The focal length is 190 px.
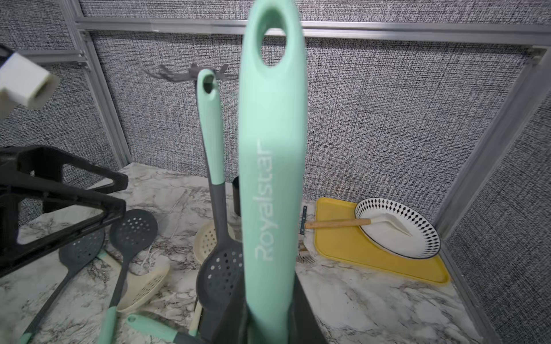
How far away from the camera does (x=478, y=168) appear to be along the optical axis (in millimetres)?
461

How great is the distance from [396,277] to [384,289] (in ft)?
0.159

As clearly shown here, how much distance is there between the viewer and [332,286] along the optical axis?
1.422 feet

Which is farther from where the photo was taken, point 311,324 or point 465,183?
point 465,183

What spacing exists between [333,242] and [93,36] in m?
0.992

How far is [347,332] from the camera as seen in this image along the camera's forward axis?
1.192ft

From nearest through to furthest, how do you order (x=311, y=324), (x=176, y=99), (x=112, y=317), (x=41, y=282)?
(x=311, y=324) → (x=112, y=317) → (x=41, y=282) → (x=176, y=99)

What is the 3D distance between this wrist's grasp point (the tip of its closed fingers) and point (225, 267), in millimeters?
217

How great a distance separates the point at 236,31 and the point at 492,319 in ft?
2.794

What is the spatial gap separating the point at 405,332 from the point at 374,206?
0.951 feet

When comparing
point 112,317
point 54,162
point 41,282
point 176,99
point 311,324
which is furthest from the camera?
point 176,99

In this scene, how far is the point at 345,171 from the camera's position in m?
0.580

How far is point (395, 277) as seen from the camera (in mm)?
453

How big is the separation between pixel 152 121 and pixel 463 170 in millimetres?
992

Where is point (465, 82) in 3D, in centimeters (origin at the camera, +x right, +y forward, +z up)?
(41.9, 40.8, 16.7)

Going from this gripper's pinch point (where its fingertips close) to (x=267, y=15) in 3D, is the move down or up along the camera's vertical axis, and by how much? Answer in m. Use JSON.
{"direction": "up", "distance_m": 0.088}

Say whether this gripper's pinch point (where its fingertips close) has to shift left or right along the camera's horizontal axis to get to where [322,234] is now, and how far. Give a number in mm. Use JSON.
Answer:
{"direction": "right", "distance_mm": 153}

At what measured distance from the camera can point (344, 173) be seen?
1.910 feet

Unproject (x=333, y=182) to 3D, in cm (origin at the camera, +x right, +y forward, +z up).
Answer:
(20.4, 60.8, -4.6)

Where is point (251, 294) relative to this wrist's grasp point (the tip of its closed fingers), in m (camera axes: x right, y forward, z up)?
(-0.006, -0.031, 0.011)

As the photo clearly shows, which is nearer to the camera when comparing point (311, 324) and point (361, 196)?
point (311, 324)

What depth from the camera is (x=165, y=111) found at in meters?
0.719

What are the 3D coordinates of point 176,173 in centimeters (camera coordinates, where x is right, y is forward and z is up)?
(-37.7, 79.0, -2.6)

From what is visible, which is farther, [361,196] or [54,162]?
[361,196]

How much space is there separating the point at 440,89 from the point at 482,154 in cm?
17.7

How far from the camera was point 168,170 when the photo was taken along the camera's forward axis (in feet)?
2.673

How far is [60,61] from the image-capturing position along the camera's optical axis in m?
0.599
